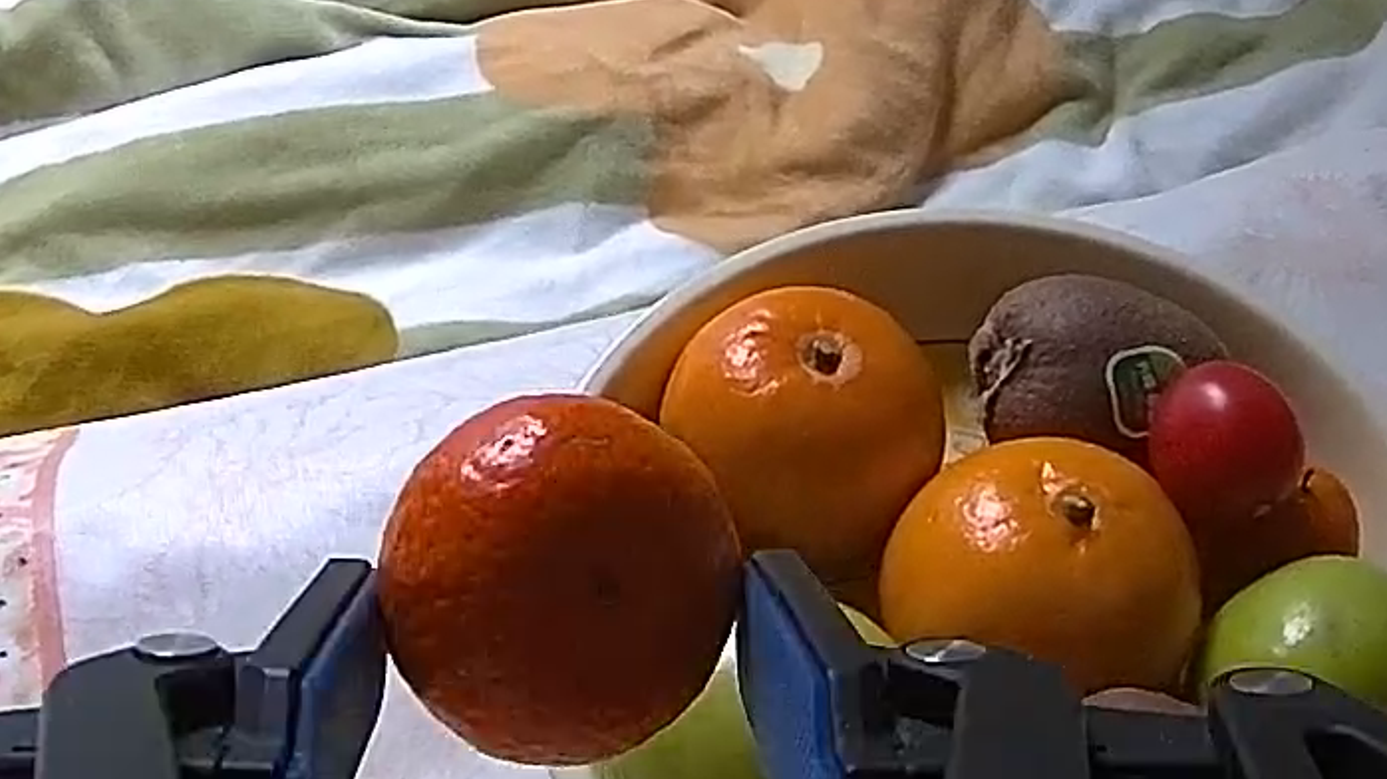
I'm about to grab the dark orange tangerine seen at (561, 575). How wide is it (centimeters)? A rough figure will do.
4 centimeters
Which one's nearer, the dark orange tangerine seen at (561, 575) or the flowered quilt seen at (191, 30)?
the dark orange tangerine
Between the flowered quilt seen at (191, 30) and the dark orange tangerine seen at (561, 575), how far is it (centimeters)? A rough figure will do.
63 centimeters
